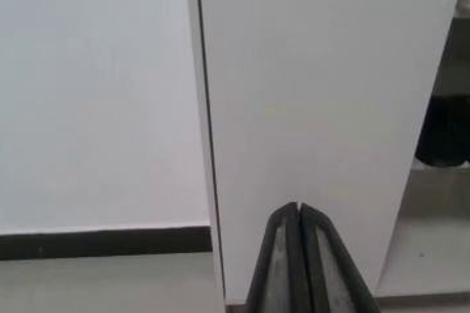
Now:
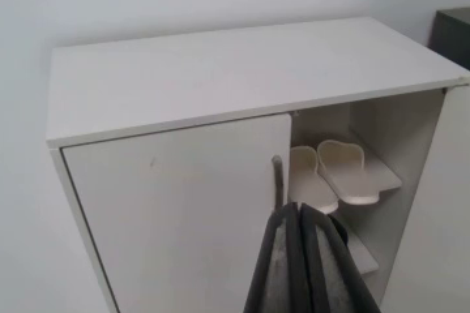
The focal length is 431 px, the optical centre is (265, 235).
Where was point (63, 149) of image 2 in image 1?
out of view
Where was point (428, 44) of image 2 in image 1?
out of view
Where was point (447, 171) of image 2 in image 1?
out of view
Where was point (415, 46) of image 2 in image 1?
out of view
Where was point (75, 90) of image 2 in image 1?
out of view
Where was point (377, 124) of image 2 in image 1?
out of view
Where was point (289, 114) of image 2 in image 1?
out of view
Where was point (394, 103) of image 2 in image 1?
out of view
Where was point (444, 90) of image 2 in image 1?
out of view
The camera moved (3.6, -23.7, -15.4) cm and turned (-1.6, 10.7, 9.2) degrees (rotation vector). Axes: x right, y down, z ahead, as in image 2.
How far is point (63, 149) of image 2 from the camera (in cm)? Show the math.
Match in image 1: out of view, so can't triangulate
Depth ≈ 37.8 cm
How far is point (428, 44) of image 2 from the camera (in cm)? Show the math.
Match in image 1: out of view, so can't triangulate
Depth ≈ 74.3 cm
